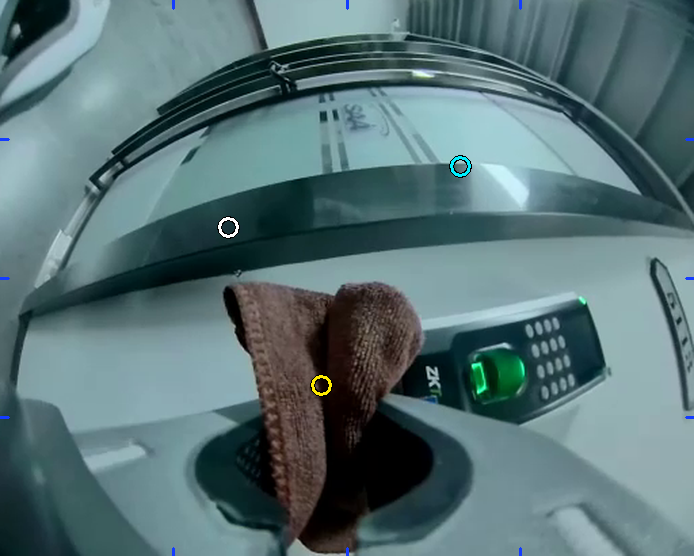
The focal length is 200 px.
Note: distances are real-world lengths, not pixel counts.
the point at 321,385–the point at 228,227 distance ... 180 millimeters
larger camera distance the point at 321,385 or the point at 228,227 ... the point at 228,227
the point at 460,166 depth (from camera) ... 202 millimeters
